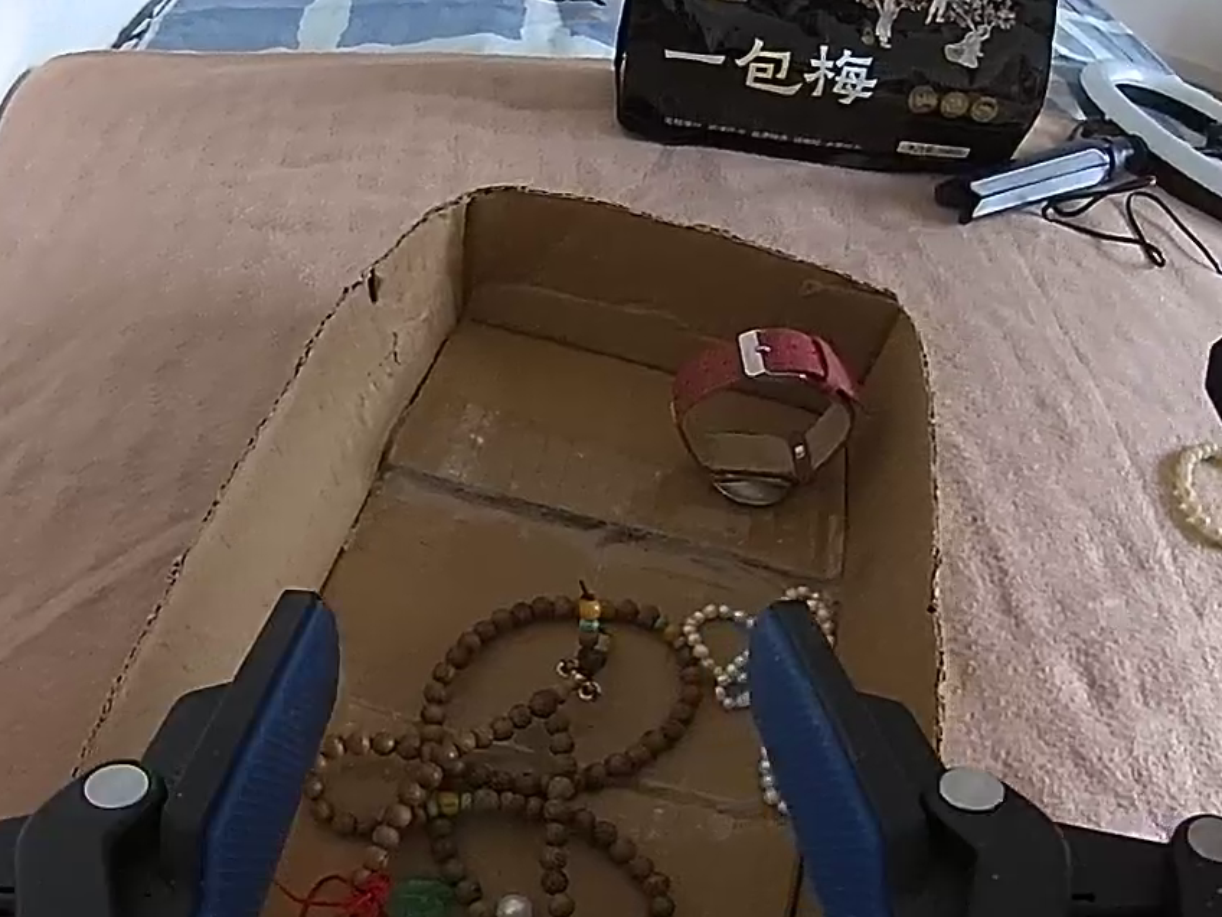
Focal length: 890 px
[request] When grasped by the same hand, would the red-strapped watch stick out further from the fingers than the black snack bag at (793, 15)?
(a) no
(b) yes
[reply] a
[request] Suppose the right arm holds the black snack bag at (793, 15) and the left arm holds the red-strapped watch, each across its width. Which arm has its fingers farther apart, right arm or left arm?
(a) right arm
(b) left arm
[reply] a
